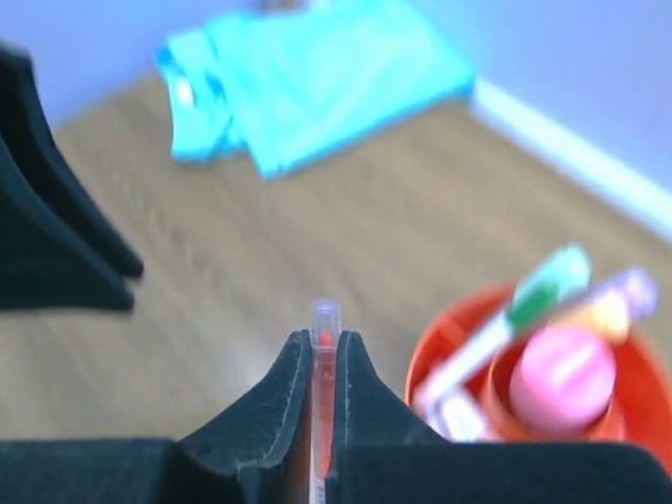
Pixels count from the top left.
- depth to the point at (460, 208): 497 mm
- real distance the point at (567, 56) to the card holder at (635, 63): not in frame
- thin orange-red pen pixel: (317, 354)
